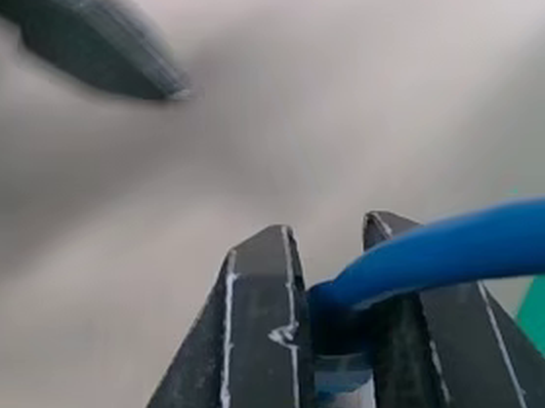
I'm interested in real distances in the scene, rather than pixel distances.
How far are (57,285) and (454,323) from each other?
0.500 ft

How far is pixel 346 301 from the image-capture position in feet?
0.253

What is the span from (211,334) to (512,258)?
28 millimetres

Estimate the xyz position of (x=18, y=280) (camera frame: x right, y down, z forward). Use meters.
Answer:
(-0.068, 0.020, 0.205)

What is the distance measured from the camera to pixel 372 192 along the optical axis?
22.0cm

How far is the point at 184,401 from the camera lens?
6.7 cm

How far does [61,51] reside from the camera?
0.184 metres

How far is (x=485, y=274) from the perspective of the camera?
64 mm

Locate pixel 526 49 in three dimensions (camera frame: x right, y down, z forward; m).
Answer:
(0.084, -0.051, 0.252)

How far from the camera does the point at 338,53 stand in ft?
0.848

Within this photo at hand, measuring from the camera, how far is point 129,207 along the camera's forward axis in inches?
8.60

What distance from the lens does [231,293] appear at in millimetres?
76

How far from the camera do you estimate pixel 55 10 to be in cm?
17.7

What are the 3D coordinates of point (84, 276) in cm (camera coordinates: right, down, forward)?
(-5.0, 1.9, 20.6)
